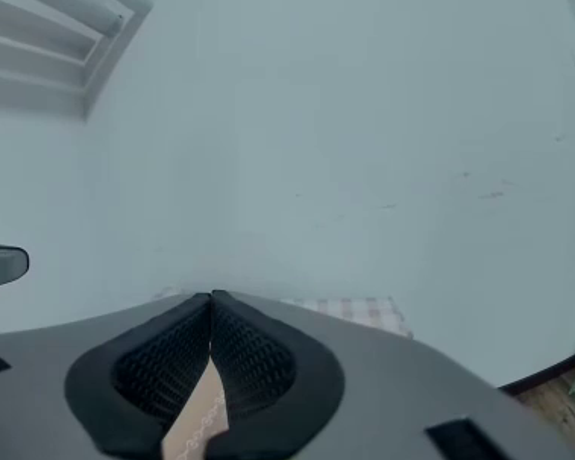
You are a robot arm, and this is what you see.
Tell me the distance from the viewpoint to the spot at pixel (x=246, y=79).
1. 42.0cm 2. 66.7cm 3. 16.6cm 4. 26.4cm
2.

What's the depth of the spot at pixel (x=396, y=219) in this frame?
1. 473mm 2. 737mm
2.

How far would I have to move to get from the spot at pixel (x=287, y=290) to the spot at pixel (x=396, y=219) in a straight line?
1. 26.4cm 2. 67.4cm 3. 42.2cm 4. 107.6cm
3.

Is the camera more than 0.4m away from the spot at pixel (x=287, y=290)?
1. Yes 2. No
1.

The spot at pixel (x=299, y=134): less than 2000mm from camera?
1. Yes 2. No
1.

